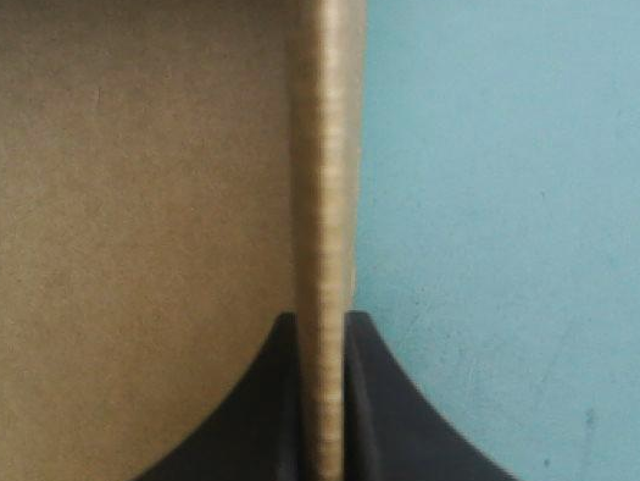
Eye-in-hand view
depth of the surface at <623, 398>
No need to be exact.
Around 375 millimetres.
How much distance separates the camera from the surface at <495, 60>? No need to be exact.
Around 458 millimetres.
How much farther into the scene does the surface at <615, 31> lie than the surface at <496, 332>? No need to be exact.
Around 65 millimetres.
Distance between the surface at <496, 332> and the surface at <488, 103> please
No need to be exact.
Around 171 millimetres.
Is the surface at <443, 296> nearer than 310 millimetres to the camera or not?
No.
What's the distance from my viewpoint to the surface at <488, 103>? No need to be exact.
Around 447 millimetres.
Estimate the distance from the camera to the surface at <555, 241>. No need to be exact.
Around 409 millimetres.
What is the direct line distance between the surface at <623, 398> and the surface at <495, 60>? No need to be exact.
Around 252 millimetres.
